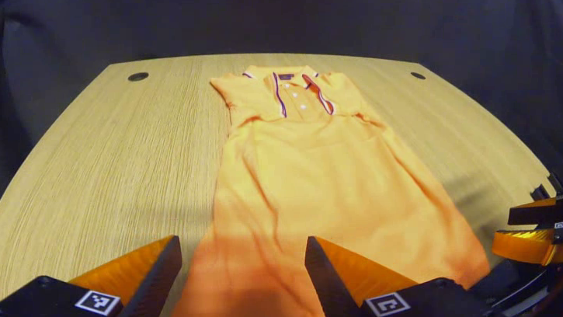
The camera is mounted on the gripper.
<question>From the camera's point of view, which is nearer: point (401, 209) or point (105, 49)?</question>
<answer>point (401, 209)</answer>
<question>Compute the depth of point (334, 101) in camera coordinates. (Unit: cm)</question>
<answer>46.7</answer>
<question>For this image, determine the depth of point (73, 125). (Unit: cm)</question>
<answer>35.2</answer>
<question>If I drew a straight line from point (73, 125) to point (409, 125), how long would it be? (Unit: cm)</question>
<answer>66.7</answer>
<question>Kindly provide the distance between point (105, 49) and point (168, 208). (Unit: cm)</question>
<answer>64.4</answer>
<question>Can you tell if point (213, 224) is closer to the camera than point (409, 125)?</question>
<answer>Yes.</answer>
